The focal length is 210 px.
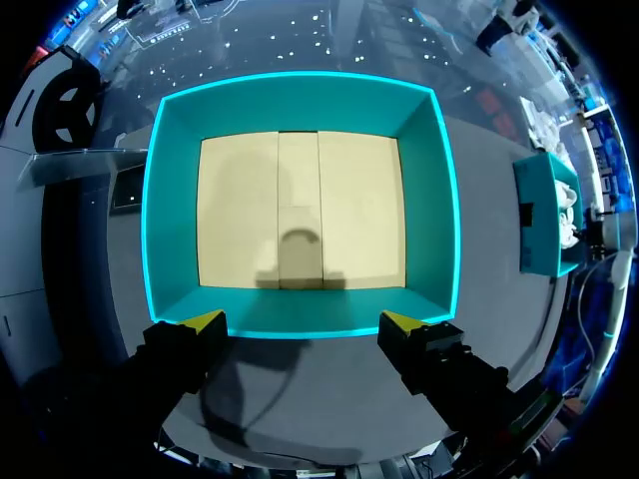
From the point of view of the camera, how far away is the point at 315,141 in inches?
12.91

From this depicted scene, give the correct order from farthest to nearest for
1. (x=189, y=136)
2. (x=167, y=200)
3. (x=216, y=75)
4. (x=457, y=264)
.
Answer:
(x=216, y=75), (x=189, y=136), (x=167, y=200), (x=457, y=264)

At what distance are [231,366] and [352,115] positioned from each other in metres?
0.49

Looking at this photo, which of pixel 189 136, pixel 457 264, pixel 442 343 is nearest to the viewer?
pixel 442 343

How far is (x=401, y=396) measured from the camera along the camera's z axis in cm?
34.9

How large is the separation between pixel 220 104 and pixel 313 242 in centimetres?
25.4

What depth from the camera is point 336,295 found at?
0.30m

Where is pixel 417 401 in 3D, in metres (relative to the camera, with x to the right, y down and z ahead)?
(0.257, 0.397, 0.352)

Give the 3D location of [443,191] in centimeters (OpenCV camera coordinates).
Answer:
(16.2, -5.9, 22.1)

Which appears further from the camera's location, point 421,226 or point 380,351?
point 380,351

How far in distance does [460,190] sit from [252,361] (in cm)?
52.8

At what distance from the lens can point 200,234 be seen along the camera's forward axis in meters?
0.33

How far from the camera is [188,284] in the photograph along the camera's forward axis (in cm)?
28.8

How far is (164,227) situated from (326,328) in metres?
0.24

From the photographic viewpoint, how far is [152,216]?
0.668 feet

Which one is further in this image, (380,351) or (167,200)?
(380,351)

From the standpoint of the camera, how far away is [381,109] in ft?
0.84

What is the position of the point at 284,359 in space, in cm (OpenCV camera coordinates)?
(-5.2, 22.0, 33.8)

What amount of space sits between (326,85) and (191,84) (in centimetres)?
34.1

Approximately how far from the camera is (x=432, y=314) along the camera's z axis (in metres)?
0.21

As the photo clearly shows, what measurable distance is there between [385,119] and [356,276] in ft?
0.85

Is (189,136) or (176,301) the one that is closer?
(176,301)

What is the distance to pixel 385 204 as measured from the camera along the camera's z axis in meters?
0.34
